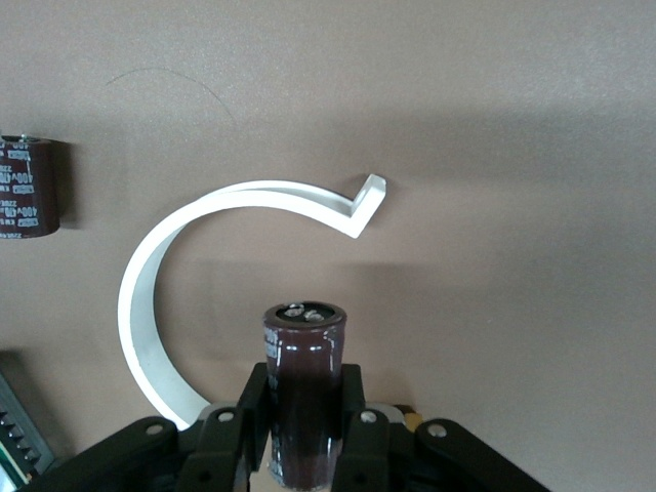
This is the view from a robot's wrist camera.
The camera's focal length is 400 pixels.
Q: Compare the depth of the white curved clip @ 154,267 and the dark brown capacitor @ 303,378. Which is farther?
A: the white curved clip
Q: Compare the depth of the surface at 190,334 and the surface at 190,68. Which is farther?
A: the surface at 190,334
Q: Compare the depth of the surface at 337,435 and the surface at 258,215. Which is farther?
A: the surface at 258,215
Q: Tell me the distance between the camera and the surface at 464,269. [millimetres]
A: 210 mm
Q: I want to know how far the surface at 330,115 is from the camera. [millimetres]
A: 190 mm
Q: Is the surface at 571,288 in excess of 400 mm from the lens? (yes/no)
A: no
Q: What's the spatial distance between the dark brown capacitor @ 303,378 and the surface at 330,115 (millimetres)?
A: 123 mm
